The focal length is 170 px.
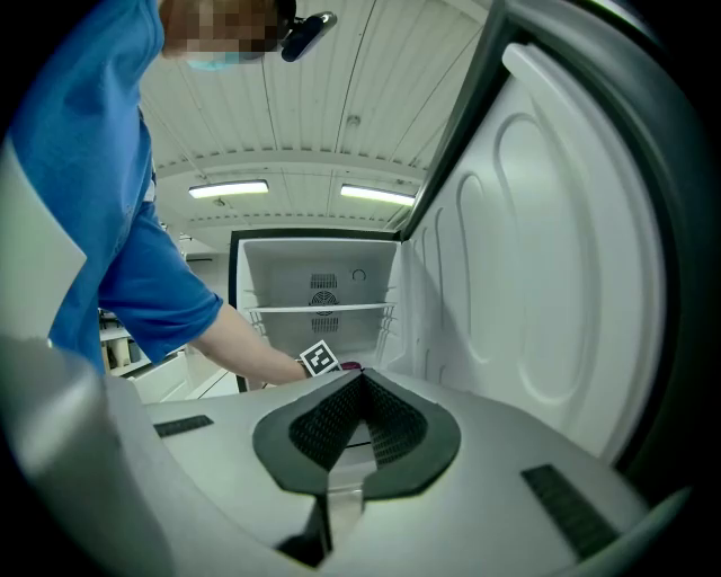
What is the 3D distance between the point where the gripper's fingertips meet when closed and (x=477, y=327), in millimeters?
99

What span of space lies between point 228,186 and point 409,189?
277.6 cm

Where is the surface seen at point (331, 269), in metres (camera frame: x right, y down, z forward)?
(-0.105, -0.049, 0.556)

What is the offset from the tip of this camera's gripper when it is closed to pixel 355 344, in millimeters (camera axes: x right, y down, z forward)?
(-21, 154, 460)

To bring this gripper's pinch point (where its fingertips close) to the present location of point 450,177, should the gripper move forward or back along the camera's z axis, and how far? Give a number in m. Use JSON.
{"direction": "forward", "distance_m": 0.032}

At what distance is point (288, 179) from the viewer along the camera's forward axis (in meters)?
2.249

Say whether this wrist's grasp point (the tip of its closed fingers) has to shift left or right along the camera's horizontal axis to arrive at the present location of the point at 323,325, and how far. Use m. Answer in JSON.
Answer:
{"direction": "left", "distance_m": 0.125}

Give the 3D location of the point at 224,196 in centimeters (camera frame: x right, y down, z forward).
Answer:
(-237.6, -150.8, 222.9)

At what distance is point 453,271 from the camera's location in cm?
15.6

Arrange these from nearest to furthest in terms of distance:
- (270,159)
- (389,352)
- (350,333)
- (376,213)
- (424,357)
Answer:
(424,357) → (389,352) → (350,333) → (270,159) → (376,213)

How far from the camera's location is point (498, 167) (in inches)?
2.95

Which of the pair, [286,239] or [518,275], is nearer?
[518,275]

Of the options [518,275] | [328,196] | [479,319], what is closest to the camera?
[518,275]

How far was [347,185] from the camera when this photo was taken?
2.072m

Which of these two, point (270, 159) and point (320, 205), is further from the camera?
point (320, 205)

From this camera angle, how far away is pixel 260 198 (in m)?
2.630

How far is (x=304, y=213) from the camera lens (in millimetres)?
3427

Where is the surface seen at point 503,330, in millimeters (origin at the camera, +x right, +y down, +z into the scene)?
(88, 29, 87)

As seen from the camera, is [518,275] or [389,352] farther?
[389,352]

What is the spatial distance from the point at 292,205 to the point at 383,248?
334.3cm

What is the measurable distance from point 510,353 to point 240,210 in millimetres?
4138

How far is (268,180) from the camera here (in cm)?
219.3

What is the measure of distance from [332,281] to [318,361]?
0.274m

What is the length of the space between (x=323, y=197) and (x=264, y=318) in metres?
3.024

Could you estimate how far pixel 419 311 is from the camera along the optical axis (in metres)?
0.279

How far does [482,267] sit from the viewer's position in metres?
0.109

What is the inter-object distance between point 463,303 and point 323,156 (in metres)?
2.382
